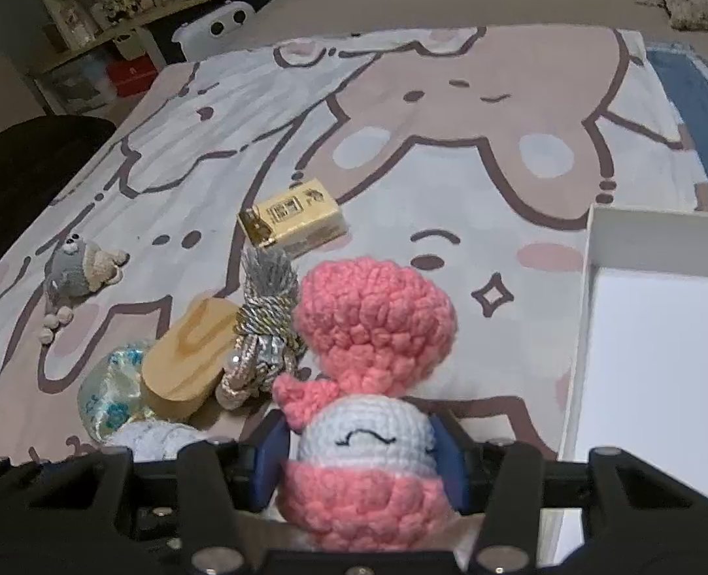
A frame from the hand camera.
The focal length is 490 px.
Input: I'd like the distance from the camera to point (502, 362). [centimeters] Leave out the unit.
Output: 27.0
Input: the depth at point (51, 217) in centimeters? Leave out the unit.
Output: 52.5
Input: What's the depth to point (512, 21) in centimeters? Leave out the unit.
Output: 58.4
Input: What is the depth value of point (174, 416) in centimeters? Leave out the unit.
Output: 28.0
